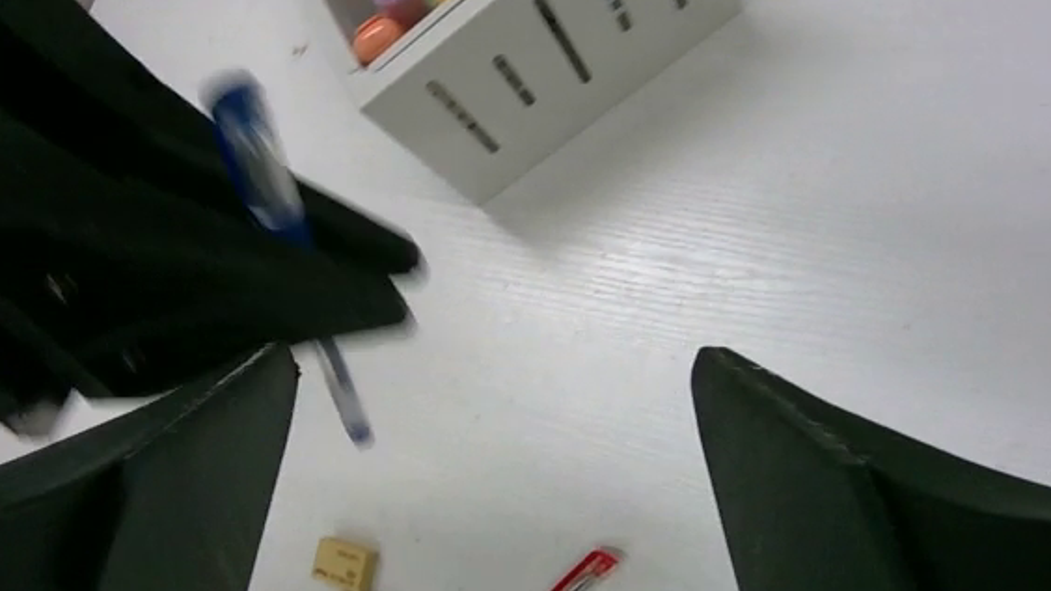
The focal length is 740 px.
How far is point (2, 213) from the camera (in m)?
0.14
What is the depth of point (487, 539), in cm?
37.8
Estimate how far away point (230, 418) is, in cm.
11.6
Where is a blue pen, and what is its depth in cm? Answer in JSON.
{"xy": [245, 133], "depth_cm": 15.6}
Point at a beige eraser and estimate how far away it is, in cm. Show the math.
Position in the image: (343, 565)
Edge pixels: (337, 587), (351, 543)
Apparent span = √((351 − 337)² + (587 − 543)²) = 46 px
Real span ≈ 2.4 cm
Distance = focal length × real span / apparent span = 740 × 2.4 / 46 = 38.6 cm
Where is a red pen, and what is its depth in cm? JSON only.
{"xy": [600, 562], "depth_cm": 34.5}
